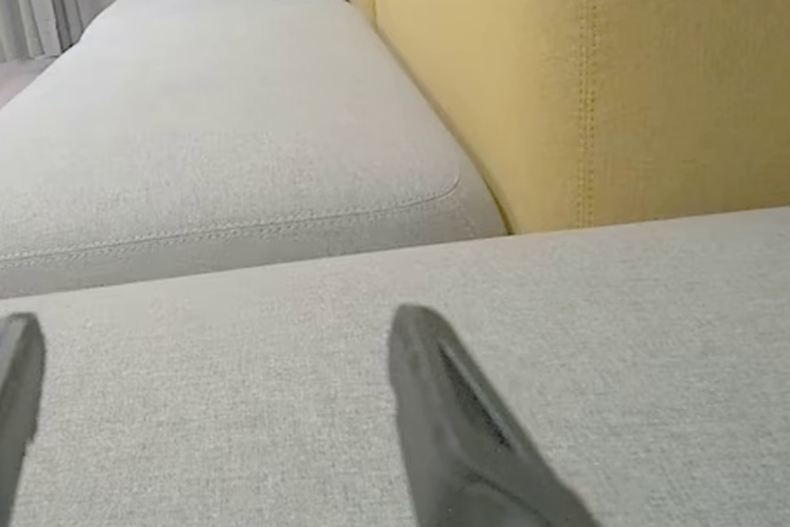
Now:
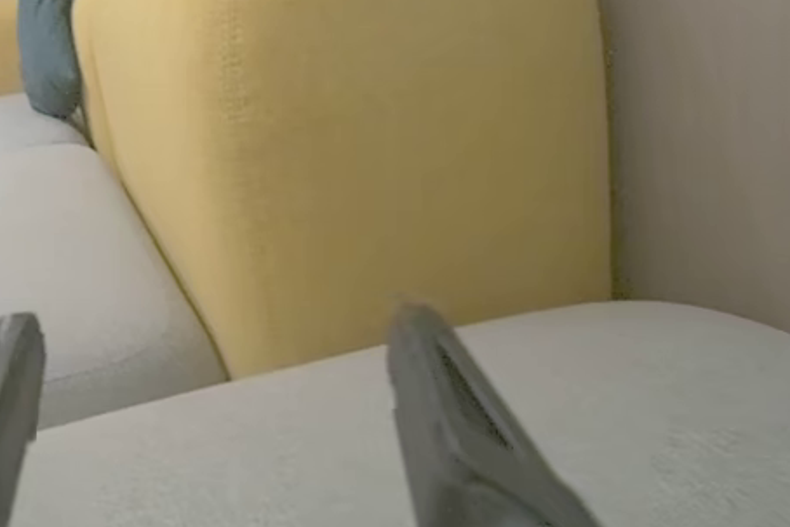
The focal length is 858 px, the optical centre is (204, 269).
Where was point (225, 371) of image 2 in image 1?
[509, 226]
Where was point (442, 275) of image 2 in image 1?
out of view
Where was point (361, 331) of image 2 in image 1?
[689, 195]
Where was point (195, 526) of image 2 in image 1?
[543, 354]
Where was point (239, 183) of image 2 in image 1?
[578, 15]
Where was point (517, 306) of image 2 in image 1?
out of view
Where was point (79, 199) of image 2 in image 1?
[346, 47]
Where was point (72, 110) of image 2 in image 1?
out of view
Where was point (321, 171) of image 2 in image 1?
[682, 6]
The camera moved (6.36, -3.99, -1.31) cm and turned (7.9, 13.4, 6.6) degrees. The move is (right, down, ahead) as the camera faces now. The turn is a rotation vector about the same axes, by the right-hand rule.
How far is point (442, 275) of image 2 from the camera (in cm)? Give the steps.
In image 1: out of view, so can't triangulate
Depth: about 63.9 cm
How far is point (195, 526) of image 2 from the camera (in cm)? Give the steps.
In image 1: (543, 354)
Lens distortion: small
With the camera's turn undone = (543, 354) rotated by (-7.9, -13.4, -6.6) degrees = (345, 440)
Shift in x = 345 - 195 = 150 px
Pixels from centre = 345 - 204 = 141 px
Depth = (focal length * move right - pixels from centre * move ahead) / shift = (858 * 6.36 - 141 * (-1.31)) / 150 = (5456.88 - (-184.71)) / 150 = 5641.59 / 150 = 37.6 cm
